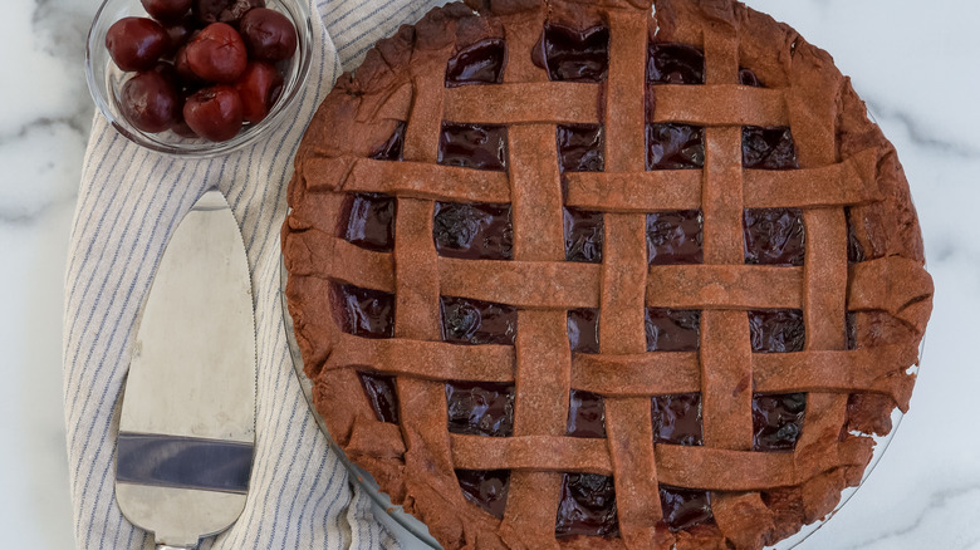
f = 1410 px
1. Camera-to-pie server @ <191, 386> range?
Around 60.4 cm.
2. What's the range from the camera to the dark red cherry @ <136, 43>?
Around 58.6 cm.
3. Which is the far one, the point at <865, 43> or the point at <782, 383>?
The point at <865, 43>.
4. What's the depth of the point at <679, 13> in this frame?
Around 58.9 cm.
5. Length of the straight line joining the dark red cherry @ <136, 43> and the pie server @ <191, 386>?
Around 14.6 cm.
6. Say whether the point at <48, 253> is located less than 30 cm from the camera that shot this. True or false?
False.
